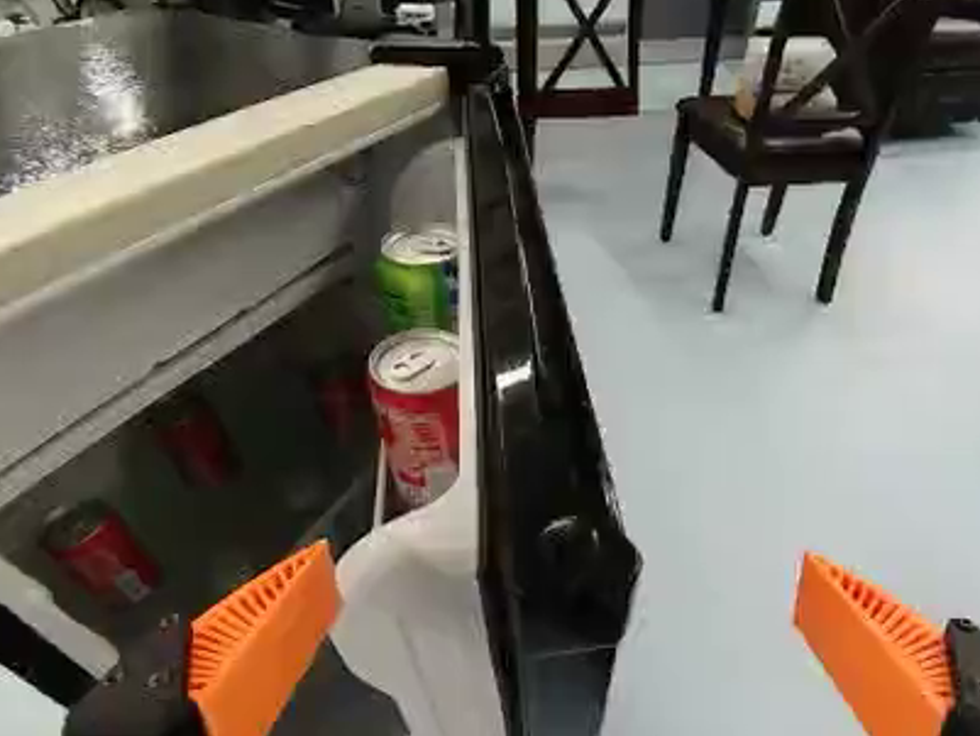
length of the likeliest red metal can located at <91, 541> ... 4.1 inches
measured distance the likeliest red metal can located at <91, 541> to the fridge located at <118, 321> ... 9.4 inches
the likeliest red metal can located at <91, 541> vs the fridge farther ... The likeliest red metal can
